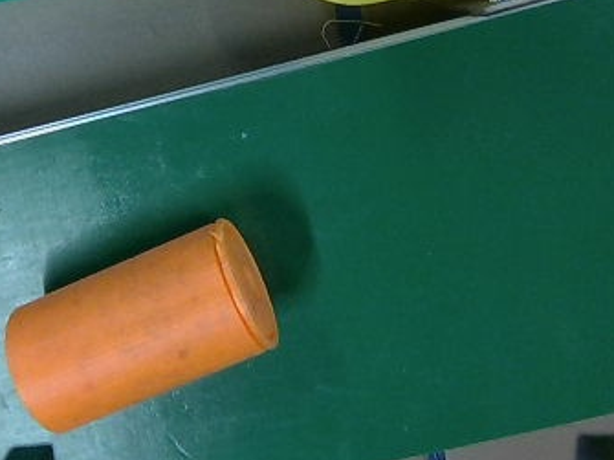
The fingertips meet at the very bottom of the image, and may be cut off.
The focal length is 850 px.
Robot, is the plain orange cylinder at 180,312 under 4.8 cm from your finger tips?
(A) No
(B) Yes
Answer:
(A)
